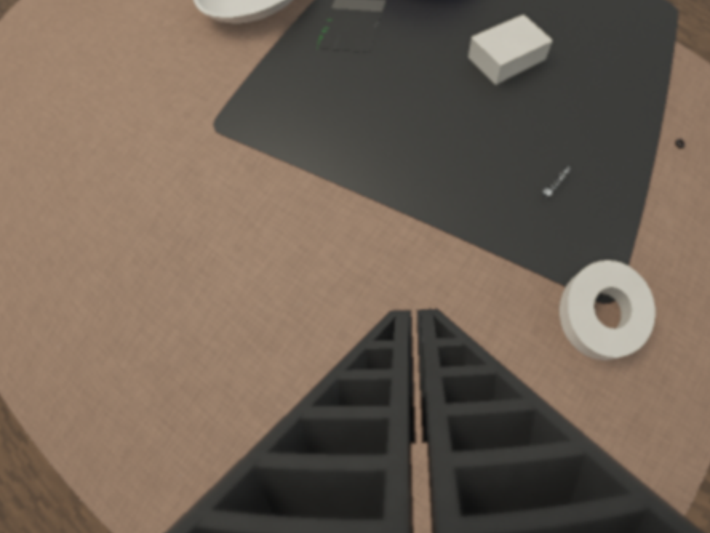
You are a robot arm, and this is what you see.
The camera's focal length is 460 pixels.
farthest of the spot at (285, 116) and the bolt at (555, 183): The spot at (285, 116)
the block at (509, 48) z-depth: 36 cm
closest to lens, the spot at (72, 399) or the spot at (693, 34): The spot at (72, 399)
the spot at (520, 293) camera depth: 33 cm
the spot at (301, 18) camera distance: 43 cm
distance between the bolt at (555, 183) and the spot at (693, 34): 201 cm
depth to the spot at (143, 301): 36 cm
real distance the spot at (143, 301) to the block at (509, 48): 38 cm
